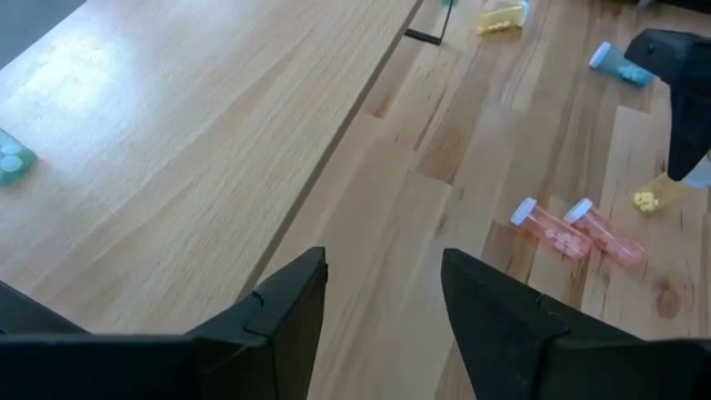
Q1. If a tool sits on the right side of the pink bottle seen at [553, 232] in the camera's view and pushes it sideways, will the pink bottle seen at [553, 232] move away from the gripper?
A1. No.

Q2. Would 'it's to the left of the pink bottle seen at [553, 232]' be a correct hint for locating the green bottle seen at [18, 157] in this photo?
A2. Yes.

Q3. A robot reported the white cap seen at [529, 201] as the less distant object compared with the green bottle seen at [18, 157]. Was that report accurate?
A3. No.

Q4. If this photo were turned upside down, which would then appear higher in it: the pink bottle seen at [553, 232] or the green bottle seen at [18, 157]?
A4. The pink bottle.

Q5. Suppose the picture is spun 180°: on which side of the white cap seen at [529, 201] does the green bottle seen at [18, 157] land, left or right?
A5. Right.

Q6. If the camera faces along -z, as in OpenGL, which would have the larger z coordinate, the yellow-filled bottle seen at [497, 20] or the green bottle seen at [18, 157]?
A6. The green bottle.

